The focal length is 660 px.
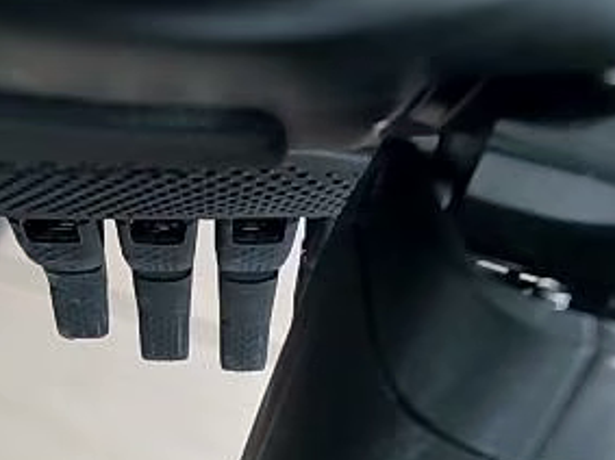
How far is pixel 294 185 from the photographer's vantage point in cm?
9.7

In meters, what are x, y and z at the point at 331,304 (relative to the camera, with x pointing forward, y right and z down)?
(0.054, 0.002, 0.006)

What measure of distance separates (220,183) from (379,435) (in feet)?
0.17

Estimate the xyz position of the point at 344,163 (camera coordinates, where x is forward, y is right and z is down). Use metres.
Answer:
(0.090, 0.005, -0.008)

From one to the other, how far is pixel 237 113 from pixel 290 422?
0.093ft

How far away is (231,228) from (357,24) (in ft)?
0.28

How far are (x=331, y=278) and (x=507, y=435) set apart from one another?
18 mm

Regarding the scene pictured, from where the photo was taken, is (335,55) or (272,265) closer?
(335,55)

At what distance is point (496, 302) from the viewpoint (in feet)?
0.16

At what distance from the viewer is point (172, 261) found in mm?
140

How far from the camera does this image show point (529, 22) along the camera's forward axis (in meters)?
0.05

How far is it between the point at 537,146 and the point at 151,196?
56mm

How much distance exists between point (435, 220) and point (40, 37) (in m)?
0.03

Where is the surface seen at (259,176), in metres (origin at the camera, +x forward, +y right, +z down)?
(0.095, -0.007, -0.007)

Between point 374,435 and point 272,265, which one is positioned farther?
point 272,265

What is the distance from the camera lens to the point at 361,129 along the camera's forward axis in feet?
0.21

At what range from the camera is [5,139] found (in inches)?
2.39

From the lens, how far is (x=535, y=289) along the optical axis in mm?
58

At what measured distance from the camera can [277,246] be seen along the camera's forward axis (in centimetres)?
14.0

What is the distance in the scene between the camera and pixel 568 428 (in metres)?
0.05
